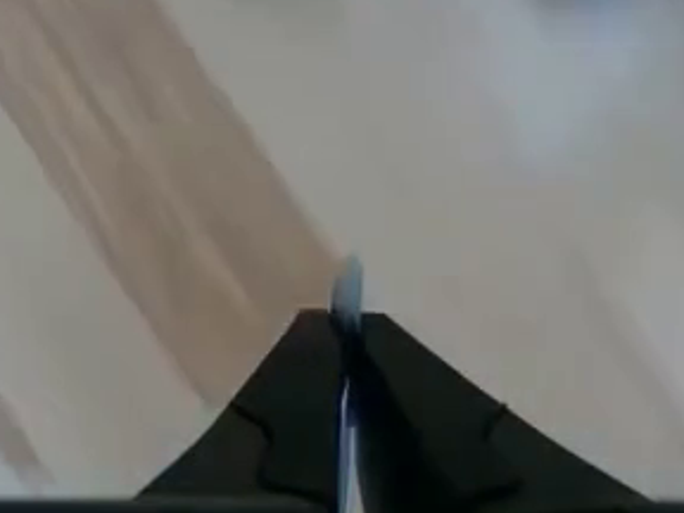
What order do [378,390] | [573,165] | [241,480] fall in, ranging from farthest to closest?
[573,165] → [378,390] → [241,480]

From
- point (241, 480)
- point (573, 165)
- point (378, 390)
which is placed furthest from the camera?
point (573, 165)

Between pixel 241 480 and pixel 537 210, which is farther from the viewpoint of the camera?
pixel 537 210

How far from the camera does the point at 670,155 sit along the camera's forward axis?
0.163 m

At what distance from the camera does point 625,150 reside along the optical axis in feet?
0.537

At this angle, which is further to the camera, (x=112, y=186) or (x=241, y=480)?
(x=112, y=186)

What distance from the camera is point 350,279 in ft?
0.562

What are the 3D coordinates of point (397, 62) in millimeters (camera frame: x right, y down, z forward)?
(12, -41, 165)

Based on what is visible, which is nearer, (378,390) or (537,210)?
(378,390)

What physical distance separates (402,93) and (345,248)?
36mm

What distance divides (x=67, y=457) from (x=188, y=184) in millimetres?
73

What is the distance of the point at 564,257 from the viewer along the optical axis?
168mm

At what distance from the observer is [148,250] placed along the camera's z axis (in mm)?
175

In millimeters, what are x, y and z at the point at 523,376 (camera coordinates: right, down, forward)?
(39, 26, 172)

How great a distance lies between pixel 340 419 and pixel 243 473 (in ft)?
0.049

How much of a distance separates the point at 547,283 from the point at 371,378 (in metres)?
0.092

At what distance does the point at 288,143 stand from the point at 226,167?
0.015m

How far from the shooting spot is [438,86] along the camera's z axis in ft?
0.540

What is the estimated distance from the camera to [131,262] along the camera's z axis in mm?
175

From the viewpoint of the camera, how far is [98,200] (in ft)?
0.571

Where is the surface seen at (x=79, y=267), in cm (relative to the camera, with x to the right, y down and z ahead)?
(-6.2, 0.3, 17.7)

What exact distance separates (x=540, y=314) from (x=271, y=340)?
0.059 metres

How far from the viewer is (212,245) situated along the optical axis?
17.3cm
